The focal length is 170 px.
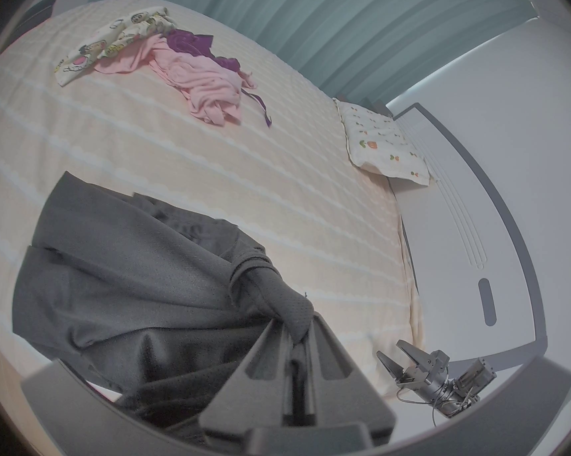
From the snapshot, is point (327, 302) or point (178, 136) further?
point (327, 302)

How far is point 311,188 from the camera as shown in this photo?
1.299ft

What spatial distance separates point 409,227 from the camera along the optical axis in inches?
25.69

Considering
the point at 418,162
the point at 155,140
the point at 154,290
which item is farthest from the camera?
the point at 418,162

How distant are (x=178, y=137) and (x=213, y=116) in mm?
82

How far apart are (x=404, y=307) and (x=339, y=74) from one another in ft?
5.25

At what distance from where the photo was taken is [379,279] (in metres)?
0.43

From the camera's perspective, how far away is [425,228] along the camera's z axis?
59.0 cm

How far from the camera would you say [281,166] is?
36.0cm

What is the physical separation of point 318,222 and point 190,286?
27.7cm

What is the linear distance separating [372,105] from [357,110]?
47.8 cm

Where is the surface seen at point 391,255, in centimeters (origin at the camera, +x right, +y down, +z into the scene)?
(36.7, 9.8, 53.4)

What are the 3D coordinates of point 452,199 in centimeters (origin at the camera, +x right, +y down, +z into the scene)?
(68.5, -11.4, 51.7)

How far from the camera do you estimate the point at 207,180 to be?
24.4 centimetres

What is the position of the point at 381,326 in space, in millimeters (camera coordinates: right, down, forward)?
(238, 251, 358)

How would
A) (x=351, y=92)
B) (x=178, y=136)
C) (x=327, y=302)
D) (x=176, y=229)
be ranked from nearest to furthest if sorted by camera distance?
(x=176, y=229) → (x=178, y=136) → (x=327, y=302) → (x=351, y=92)

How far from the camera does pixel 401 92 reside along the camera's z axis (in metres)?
1.01

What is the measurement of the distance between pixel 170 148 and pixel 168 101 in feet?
0.41

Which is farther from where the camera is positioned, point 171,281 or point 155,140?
point 155,140

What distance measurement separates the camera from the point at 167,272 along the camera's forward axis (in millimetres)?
139

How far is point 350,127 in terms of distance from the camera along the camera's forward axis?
0.72m

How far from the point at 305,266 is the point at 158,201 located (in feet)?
0.79

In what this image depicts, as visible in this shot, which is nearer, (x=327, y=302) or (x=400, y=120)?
(x=327, y=302)
